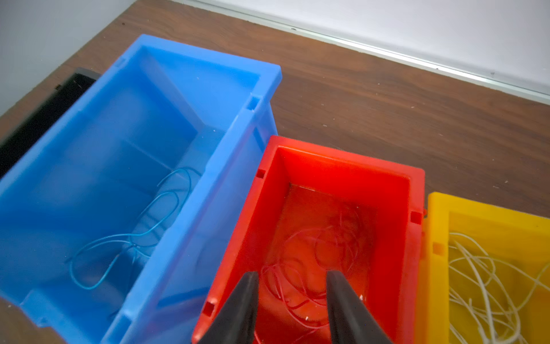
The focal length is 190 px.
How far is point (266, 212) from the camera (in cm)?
17.4
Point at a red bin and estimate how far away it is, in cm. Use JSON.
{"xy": [333, 210], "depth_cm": 21.1}
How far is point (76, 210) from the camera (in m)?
0.174
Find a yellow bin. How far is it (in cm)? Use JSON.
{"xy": [491, 231], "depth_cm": 13.8}
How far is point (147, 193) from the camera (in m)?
0.234
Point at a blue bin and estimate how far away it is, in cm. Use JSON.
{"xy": [174, 113], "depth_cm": 23.5}
